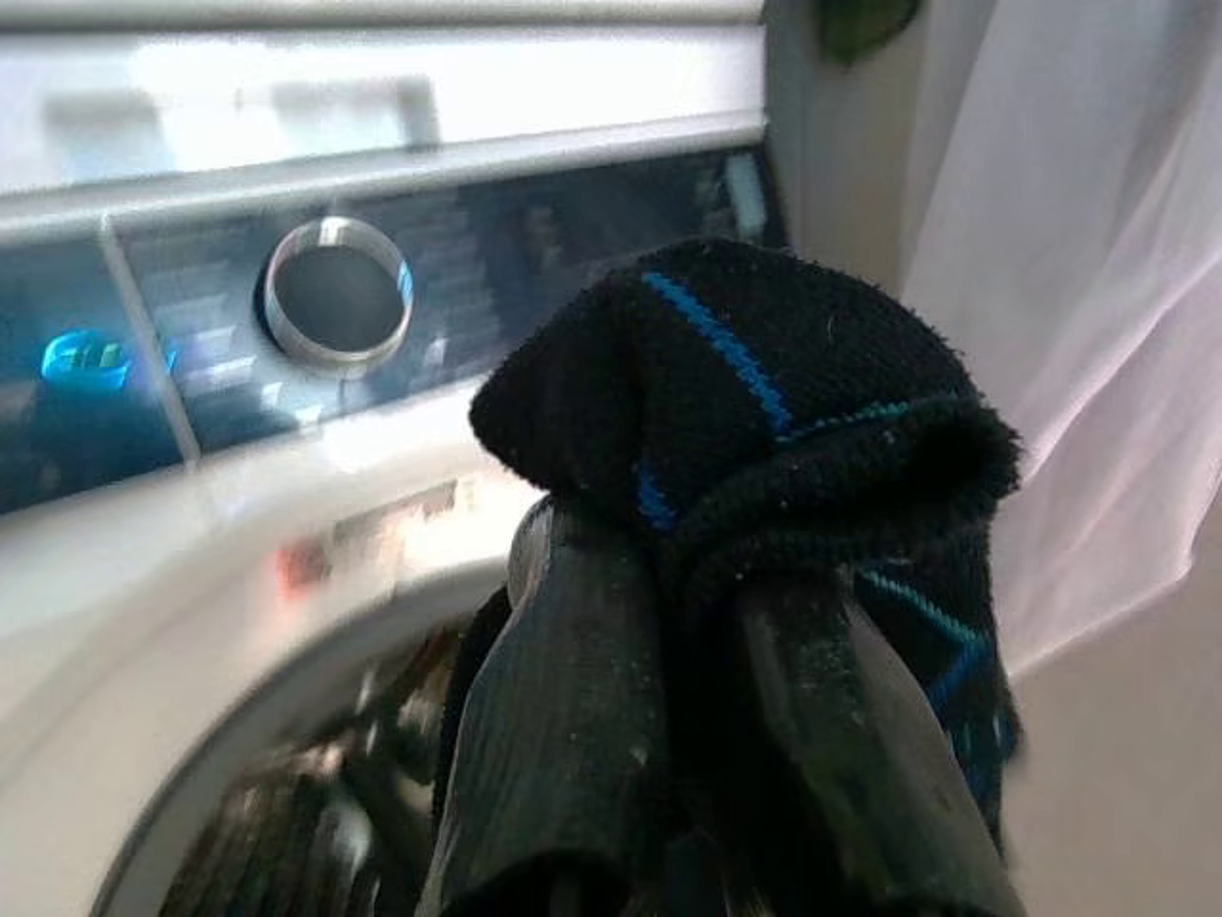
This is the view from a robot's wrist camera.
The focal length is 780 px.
Does a 8 cm opening suffice to grasp the dial across its width?
Yes.
Compute the depth of the dial in camera coordinates.
29.0 cm.
